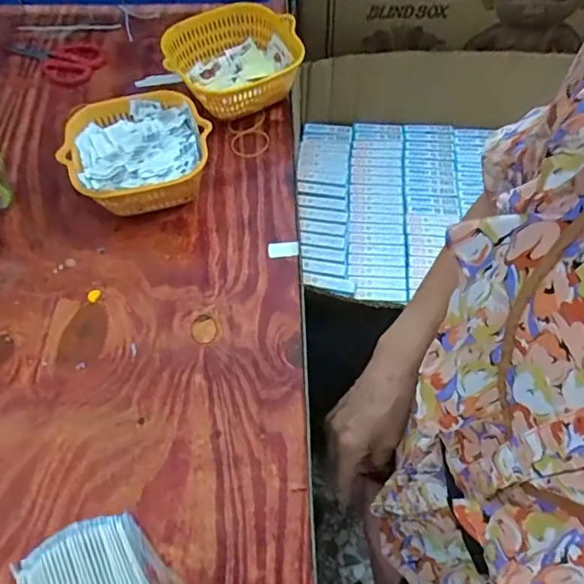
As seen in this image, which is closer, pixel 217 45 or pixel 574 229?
pixel 574 229

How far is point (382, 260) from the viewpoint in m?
0.789

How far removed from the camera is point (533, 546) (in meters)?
0.235

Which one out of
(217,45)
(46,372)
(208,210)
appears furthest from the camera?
(217,45)

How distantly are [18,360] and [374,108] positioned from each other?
2.469ft

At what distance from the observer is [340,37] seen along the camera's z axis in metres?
0.850

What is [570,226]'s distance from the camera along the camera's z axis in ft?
0.740

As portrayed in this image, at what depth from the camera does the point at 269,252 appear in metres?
0.521

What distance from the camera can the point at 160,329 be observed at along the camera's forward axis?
1.575ft

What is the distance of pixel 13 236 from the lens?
543mm

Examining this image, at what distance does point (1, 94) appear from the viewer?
2.124 feet

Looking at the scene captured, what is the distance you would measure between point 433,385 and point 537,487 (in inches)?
3.04

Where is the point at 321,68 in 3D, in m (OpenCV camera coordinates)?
(0.049, -0.368, 0.839)

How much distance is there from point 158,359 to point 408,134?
26.55 inches

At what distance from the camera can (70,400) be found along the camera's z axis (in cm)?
44.8

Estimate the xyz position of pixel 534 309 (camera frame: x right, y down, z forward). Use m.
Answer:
(0.117, 0.009, 0.237)

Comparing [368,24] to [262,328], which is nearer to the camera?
[262,328]

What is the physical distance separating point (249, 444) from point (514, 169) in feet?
1.014

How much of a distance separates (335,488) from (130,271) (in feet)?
2.254

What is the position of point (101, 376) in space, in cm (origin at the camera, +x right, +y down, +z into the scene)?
(-17.2, 7.7, 45.8)

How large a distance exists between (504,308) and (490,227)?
4.2cm

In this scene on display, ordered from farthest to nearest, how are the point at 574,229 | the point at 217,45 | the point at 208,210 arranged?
the point at 217,45, the point at 208,210, the point at 574,229

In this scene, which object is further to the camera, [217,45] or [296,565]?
[217,45]
